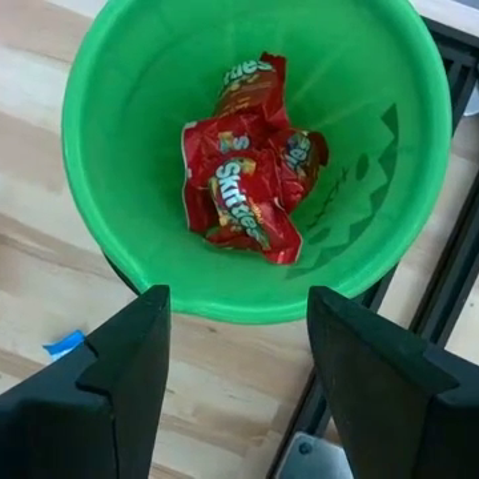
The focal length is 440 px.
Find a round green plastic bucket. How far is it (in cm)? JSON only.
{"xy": [366, 85], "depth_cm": 22.5}
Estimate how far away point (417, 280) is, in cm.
32.0
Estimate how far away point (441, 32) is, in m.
0.284
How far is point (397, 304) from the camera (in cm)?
32.3
